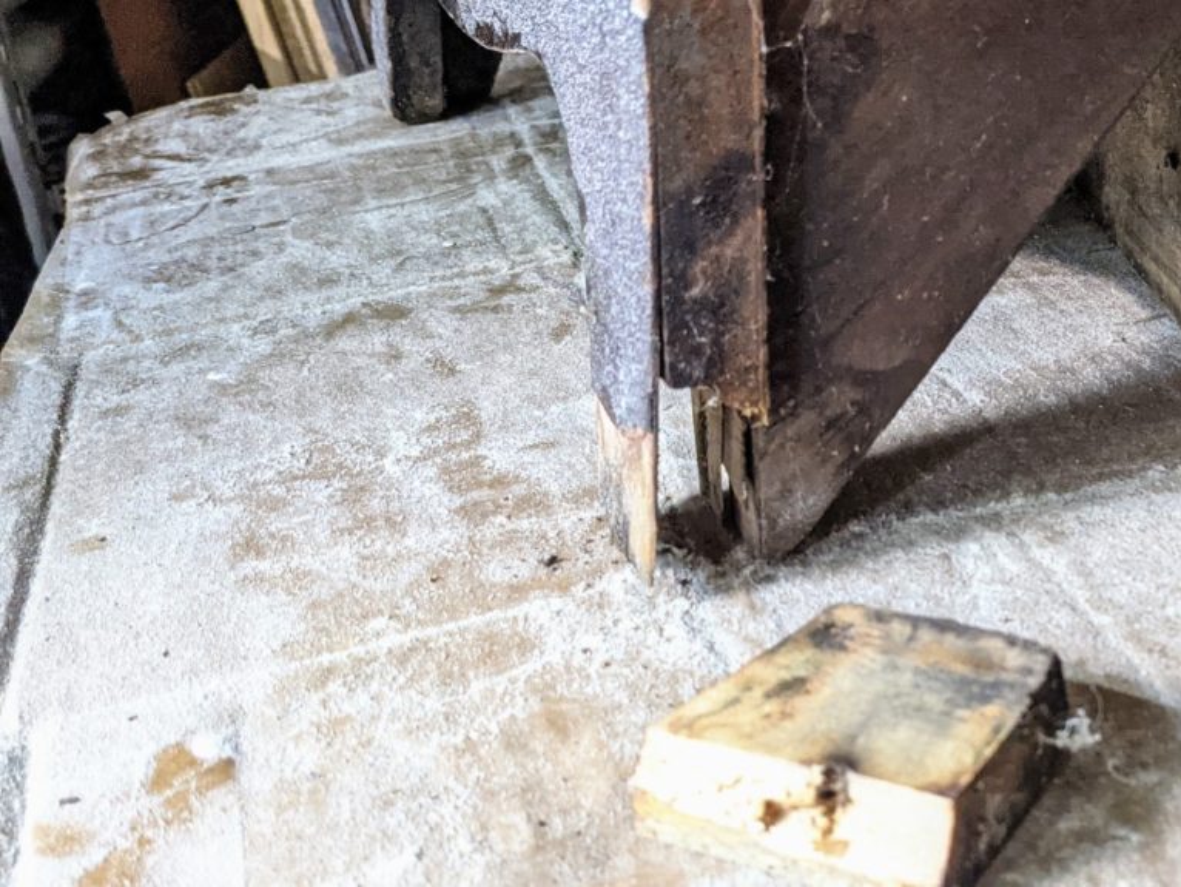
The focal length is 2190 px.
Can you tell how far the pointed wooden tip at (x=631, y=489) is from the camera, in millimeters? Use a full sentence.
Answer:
In camera coordinates, the pointed wooden tip at (x=631, y=489) has a depth of 470mm.
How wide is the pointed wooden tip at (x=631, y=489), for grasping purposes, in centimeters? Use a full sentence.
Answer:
From the image, the width of the pointed wooden tip at (x=631, y=489) is estimated at 1.2cm.
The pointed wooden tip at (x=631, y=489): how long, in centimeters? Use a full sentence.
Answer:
Based on the photo, the length of the pointed wooden tip at (x=631, y=489) is estimated at 4.0cm.
